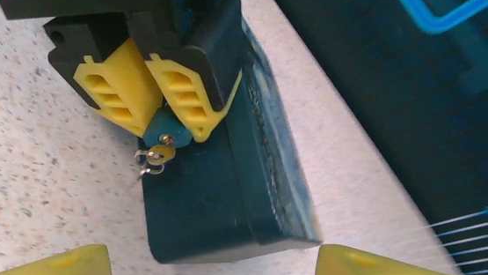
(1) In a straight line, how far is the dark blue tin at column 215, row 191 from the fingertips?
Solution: Roughly 3.3 inches.
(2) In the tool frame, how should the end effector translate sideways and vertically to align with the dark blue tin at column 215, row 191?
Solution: 0.1 inches to the right; 1.3 inches down.
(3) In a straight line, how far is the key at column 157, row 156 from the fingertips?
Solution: Roughly 3.3 inches.
